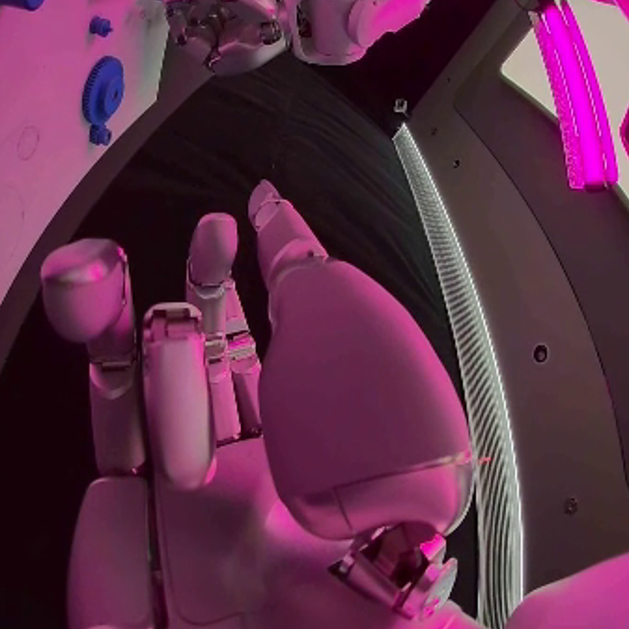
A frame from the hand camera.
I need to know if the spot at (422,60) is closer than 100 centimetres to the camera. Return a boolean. False
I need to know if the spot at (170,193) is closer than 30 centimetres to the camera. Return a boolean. False
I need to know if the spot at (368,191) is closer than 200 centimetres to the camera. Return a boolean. True
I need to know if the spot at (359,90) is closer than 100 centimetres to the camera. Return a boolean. False
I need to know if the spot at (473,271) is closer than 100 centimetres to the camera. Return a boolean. False
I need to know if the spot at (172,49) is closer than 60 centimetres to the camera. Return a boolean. True
